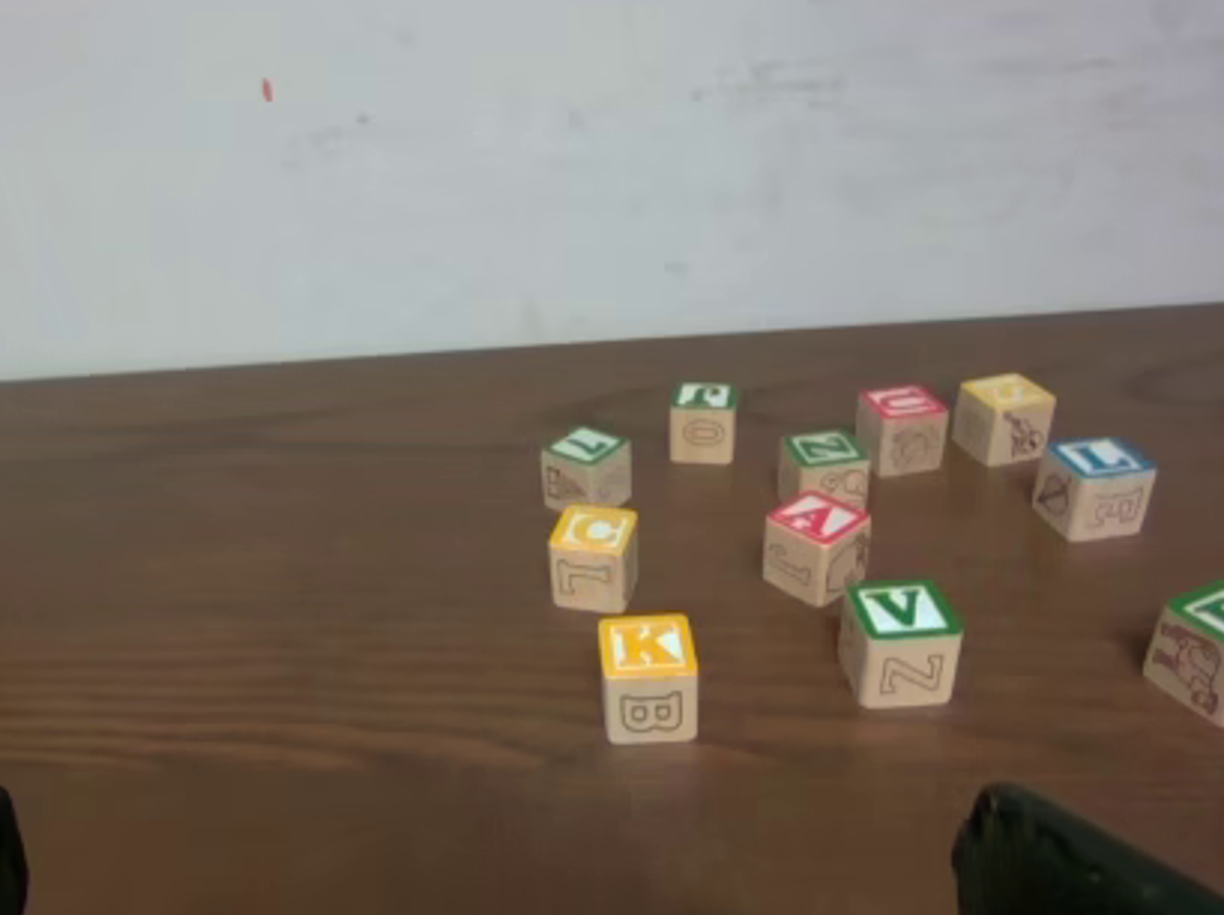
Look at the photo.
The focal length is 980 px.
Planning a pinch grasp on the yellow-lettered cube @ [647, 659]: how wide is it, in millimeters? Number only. 30
